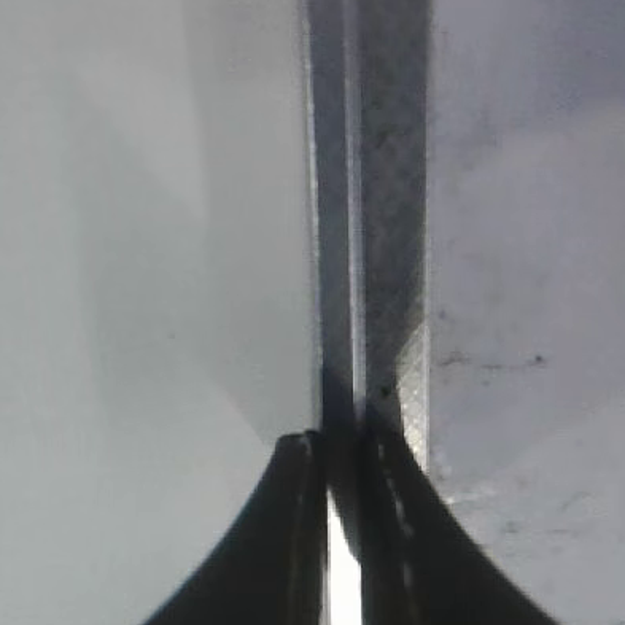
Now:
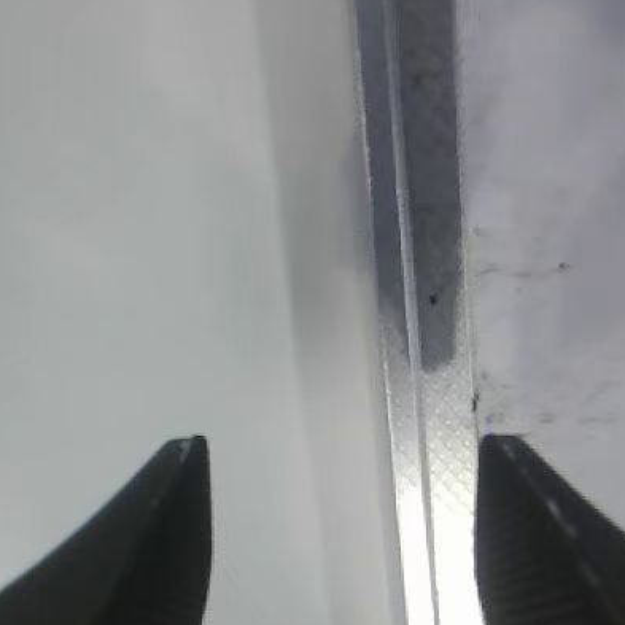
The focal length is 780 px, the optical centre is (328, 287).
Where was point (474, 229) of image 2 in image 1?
[439, 313]
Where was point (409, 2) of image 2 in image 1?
[376, 44]
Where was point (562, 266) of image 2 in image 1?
[538, 359]
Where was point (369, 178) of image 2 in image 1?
[318, 249]
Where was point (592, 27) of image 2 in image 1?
[591, 89]
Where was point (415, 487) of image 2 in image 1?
[355, 597]
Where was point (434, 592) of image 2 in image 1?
out of view
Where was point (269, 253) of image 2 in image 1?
[194, 328]
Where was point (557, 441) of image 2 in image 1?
[519, 552]
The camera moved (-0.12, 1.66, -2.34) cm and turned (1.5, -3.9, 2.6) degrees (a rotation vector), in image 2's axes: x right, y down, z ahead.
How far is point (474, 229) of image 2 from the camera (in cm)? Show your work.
In image 1: (439, 313)
Lens distortion: small
Corrected for the turn = (439, 313) rotated by (-1.5, 3.9, -2.6) degrees = (495, 328)
Disparity in y = 328 - 229 = 99 px
Pixels from centre = 328 - 287 = 41 px
Depth = (focal length * move down - pixels from centre * move ahead) / disparity = (780 * 1.66 - 41 * (-2.34)) / 99 = (1294.8 - (-95.94)) / 99 = 1390.74 / 99 = 14.0 cm
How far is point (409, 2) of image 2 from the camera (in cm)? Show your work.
In image 1: (376, 44)
Lens distortion: small
Corrected for the turn = (376, 44) rotated by (-1.5, 3.9, -2.6) degrees = (418, 62)
Disparity in y = 62 - 2 = 60 px
Pixels from centre = 62 - 287 = -225 px
Depth = (focal length * move down - pixels from centre * move ahead) / disparity = (780 * 1.66 - (-225) * (-2.34)) / 60 = (1294.8 - 526.5) / 60 = 768.3 / 60 = 12.8 cm
